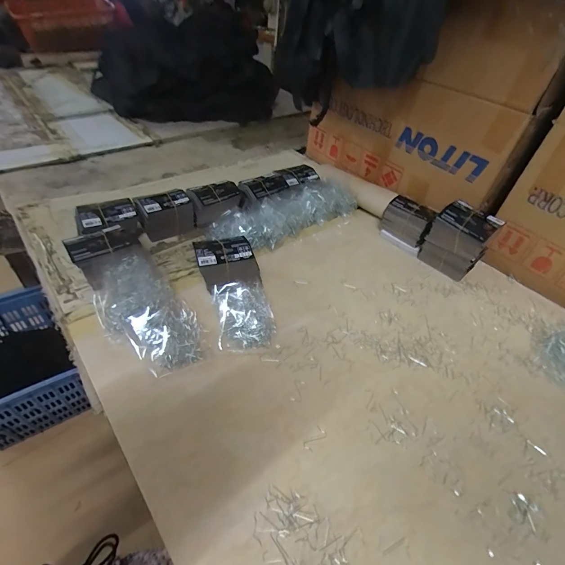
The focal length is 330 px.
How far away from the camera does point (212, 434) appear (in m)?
0.422

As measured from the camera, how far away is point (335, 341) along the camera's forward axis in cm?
55.0

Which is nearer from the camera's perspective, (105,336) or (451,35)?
(105,336)

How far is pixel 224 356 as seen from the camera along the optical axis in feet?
1.650

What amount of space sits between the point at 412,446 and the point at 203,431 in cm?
27.6

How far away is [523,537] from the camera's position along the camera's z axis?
379 millimetres

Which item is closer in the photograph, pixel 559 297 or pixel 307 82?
pixel 559 297

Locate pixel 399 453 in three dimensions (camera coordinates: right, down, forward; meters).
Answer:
(0.152, 0.223, 0.430)

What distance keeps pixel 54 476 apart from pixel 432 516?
106.2 centimetres

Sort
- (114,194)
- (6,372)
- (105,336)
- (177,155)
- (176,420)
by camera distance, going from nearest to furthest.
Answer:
(176,420)
(105,336)
(114,194)
(177,155)
(6,372)

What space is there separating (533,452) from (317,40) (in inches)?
33.52

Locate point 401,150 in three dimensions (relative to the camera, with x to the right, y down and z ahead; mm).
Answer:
(291, -323, 804)

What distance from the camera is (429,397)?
19.49 inches

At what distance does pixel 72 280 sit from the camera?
0.588m

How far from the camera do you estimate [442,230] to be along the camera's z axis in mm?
648

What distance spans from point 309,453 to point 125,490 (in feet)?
2.683

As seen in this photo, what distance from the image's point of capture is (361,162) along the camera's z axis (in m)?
0.917

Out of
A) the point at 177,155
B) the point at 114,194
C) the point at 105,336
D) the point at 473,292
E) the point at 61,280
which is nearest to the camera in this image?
the point at 105,336

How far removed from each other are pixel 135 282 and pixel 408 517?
50.0cm

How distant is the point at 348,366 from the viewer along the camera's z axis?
517 mm

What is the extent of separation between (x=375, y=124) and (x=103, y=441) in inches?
47.48

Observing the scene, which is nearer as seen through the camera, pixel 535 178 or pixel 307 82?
pixel 535 178

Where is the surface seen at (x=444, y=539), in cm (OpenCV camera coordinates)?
(18.2, 28.8, 37.0)
